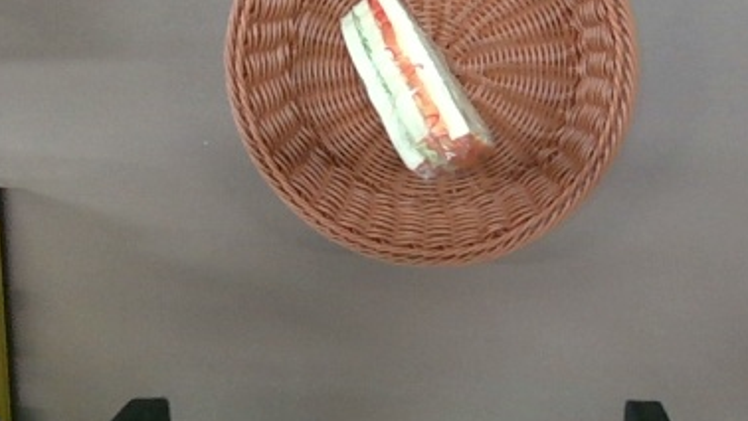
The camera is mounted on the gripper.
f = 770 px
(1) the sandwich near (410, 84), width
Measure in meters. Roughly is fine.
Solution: I'd say 0.06 meters.
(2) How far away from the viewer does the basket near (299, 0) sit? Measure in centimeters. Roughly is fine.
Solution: Maybe 57 centimeters.
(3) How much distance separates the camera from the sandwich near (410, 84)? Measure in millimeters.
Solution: Roughly 502 millimeters.
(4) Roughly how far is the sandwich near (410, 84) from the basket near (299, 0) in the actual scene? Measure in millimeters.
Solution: Roughly 131 millimeters.
